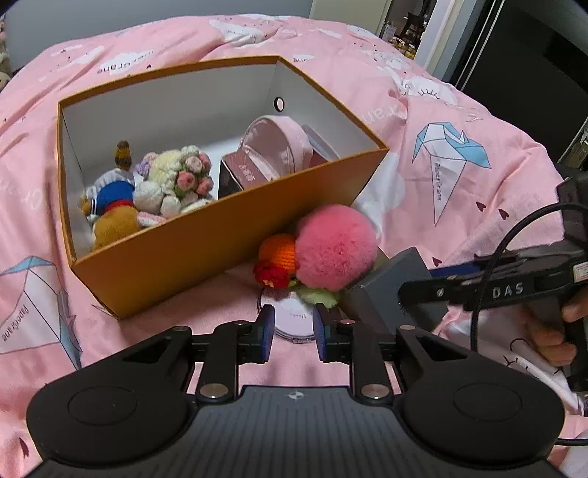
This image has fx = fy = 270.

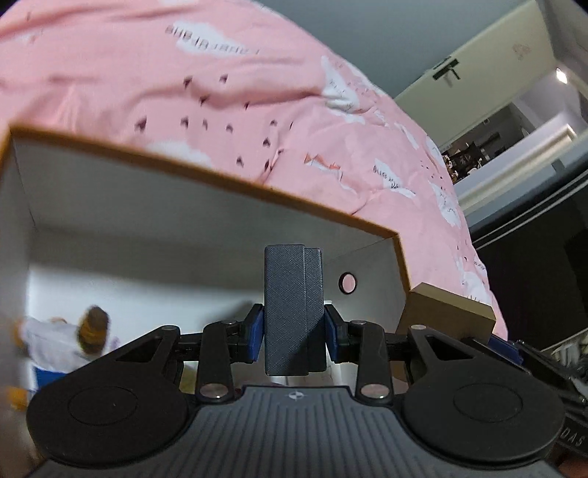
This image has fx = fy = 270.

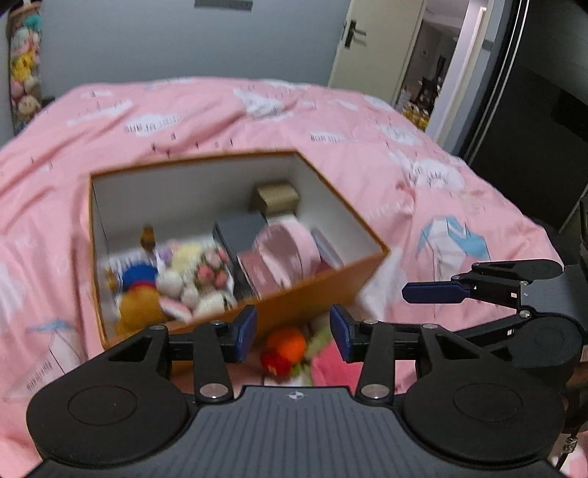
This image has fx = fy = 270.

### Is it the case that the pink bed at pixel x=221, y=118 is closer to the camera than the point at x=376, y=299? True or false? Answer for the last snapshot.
false

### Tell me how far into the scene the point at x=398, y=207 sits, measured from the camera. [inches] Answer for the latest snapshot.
15.4

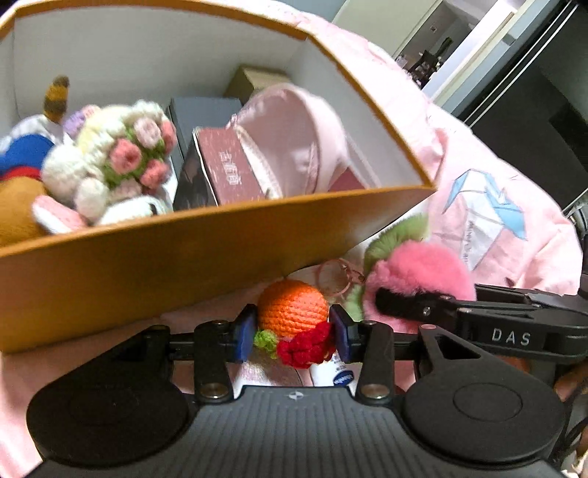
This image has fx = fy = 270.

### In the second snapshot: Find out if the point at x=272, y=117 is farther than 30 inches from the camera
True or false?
false

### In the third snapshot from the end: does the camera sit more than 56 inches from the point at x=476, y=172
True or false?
true

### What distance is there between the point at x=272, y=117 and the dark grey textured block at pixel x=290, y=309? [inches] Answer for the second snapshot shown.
12.7

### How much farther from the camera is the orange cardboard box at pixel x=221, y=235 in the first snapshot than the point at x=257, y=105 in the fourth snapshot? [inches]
2.6

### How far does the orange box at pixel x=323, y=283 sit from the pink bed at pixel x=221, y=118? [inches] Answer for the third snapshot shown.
22.0

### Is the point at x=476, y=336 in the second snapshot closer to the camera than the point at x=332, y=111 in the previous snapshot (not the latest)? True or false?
true

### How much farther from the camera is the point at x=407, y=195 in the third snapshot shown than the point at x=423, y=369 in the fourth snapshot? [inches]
13.3

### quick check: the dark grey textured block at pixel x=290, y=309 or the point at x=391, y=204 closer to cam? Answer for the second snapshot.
dark grey textured block at pixel x=290, y=309

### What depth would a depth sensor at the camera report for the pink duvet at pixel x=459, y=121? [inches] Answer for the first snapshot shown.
12.2

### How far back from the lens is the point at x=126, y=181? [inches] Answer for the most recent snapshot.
4.7

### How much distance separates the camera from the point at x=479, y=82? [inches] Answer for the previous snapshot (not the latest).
58.0

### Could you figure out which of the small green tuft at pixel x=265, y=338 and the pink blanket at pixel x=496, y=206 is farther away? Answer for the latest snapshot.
pink blanket

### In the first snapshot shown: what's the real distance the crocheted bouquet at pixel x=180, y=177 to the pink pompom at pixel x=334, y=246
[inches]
5.8

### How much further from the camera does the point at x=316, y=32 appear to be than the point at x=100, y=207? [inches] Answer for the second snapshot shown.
50.7

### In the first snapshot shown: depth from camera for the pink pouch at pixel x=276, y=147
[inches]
9.2

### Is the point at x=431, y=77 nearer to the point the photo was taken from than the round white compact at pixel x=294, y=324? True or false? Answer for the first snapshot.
false

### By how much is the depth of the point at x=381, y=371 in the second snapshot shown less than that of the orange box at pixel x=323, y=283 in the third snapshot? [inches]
7.3

